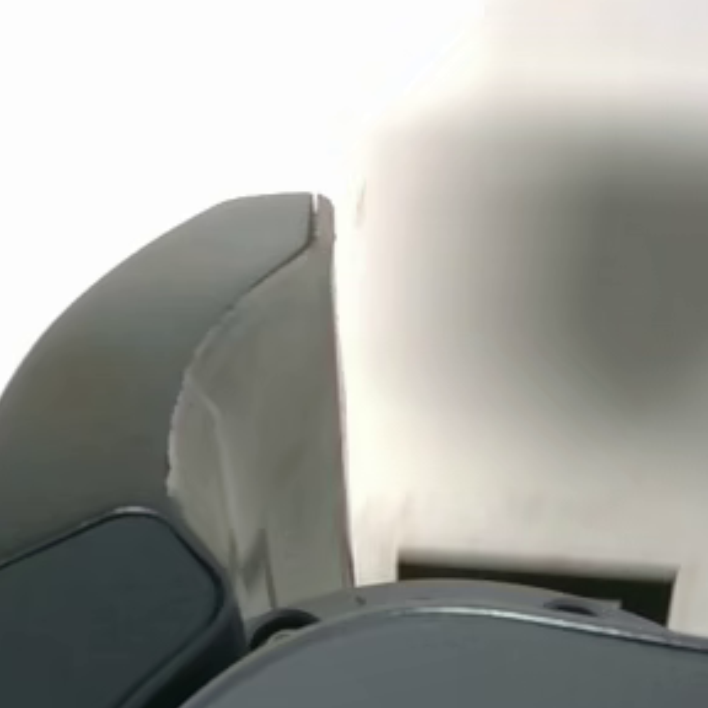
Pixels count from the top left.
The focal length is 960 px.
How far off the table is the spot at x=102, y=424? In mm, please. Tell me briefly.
Its height is 208 millimetres.
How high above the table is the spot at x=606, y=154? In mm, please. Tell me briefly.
It's 0 millimetres up.
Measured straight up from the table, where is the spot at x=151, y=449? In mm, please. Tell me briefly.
Its height is 211 millimetres.
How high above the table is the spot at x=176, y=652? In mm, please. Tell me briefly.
It's 228 millimetres up.
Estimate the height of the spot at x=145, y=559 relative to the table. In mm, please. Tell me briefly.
Its height is 221 millimetres.
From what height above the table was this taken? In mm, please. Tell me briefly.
The camera is at 273 millimetres.
